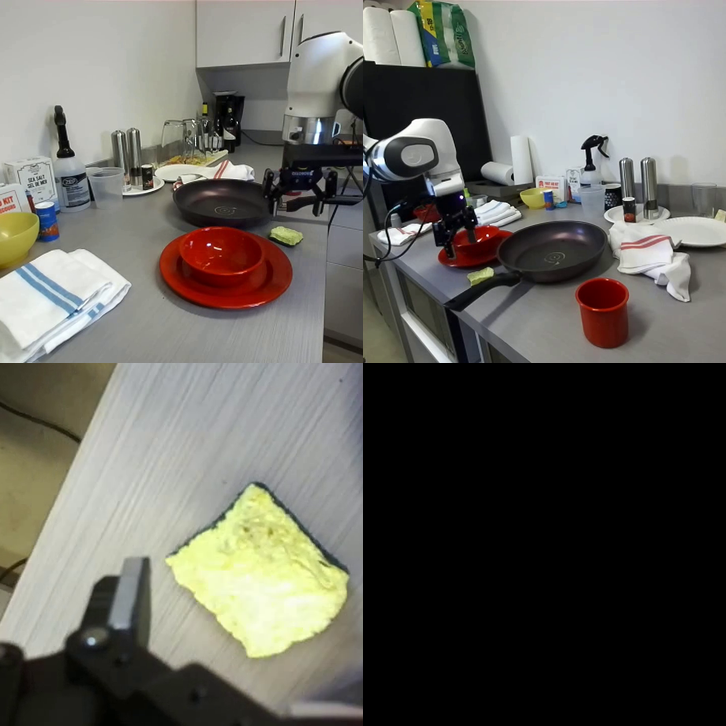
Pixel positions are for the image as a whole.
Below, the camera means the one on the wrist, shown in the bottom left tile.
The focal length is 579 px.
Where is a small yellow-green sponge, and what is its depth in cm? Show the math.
Position in the image: (261, 577)
Opposite edges: (211, 524), (316, 634)
Apparent span = sqrt((316 - 211)^2 + (634 - 524)^2) = 152 px
Actual span: about 6.5 cm
Depth = focal length * actual span / apparent span = 579 * 6.5 / 152 = 24.8 cm
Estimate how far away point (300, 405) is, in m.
0.226
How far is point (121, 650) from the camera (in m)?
0.114
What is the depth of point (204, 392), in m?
0.224
